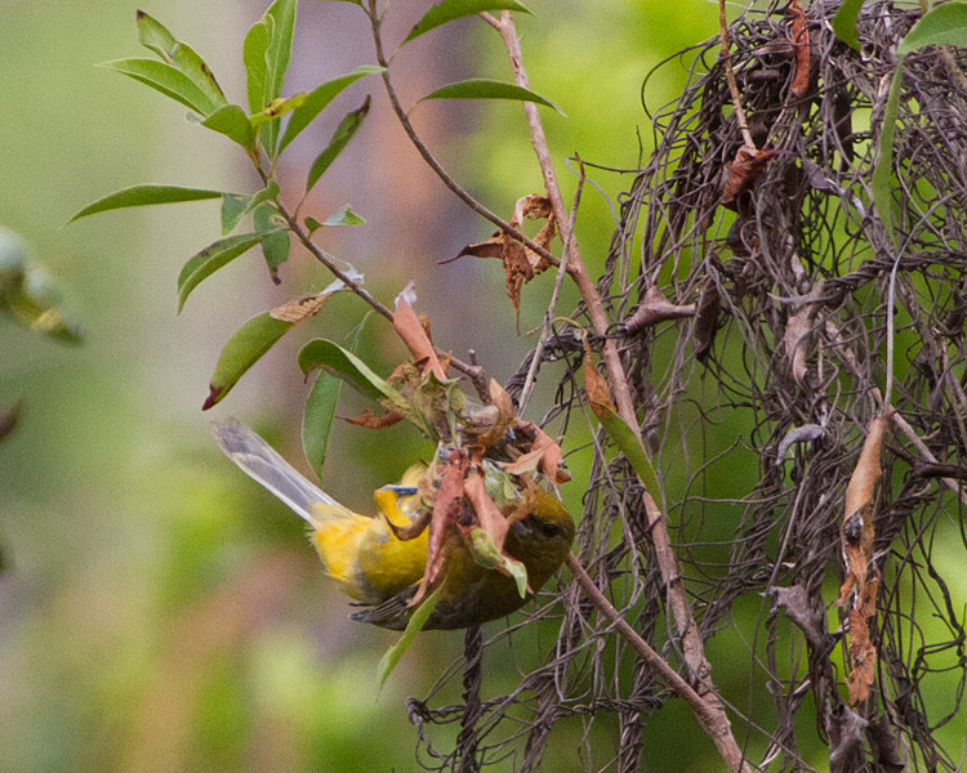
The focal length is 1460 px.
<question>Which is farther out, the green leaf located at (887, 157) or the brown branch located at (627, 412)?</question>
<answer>the brown branch</answer>
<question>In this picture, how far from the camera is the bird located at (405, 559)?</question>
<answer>492 millimeters</answer>
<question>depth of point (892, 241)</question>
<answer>385 millimeters</answer>
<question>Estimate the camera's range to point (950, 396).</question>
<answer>386 millimeters</answer>
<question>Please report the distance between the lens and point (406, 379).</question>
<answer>353 millimeters</answer>
